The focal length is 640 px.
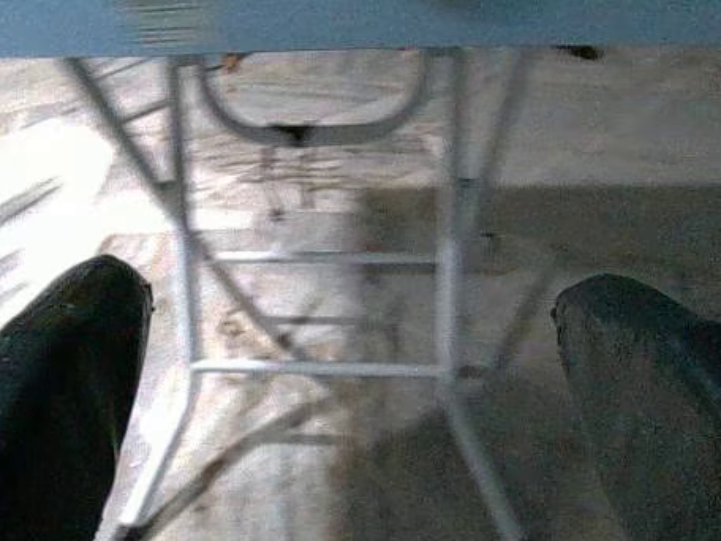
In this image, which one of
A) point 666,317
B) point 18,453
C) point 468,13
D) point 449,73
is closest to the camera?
point 18,453

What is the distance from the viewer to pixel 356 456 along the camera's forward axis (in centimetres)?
87.7

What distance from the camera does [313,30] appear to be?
8.77 inches

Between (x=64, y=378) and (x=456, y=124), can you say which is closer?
(x=64, y=378)

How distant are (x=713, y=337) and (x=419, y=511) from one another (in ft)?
2.670

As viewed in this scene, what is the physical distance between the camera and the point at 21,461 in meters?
0.058

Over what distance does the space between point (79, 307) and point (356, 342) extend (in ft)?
3.093

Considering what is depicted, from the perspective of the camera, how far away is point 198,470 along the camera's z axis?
0.865 meters

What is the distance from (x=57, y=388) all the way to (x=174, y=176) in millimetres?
726

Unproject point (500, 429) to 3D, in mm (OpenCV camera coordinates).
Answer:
(194, 224, 899)

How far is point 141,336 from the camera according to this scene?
94 millimetres

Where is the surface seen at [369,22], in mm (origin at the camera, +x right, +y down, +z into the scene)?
(3, -85, 220)

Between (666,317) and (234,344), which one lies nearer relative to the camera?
(666,317)

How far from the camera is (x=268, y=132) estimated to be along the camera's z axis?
0.751 m

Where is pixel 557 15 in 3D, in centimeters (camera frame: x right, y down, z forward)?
(6.5, -8.4, 21.7)

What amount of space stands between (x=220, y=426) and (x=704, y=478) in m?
0.902

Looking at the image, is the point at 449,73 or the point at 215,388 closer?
the point at 449,73

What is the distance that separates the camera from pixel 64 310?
2.88 inches

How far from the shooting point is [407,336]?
101.5cm

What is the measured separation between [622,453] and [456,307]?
68.6 centimetres

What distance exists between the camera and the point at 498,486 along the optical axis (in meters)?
0.789

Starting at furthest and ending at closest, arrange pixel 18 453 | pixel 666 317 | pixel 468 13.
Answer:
pixel 468 13 > pixel 666 317 > pixel 18 453

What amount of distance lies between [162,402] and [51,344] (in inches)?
36.78
